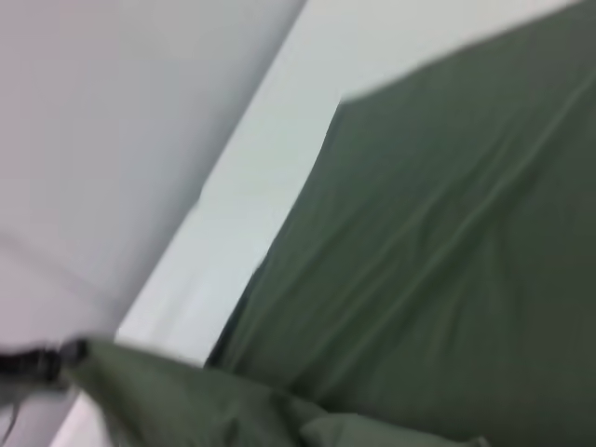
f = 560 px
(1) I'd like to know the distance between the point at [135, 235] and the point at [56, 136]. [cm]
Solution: ~20.1 cm
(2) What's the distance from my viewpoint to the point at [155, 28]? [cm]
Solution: ~100.3 cm
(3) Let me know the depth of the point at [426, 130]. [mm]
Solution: ~547 mm
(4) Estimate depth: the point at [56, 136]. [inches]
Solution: ~35.6 in
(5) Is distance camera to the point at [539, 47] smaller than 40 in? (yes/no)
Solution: Yes
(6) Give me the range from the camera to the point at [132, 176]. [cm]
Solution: ~97.2 cm
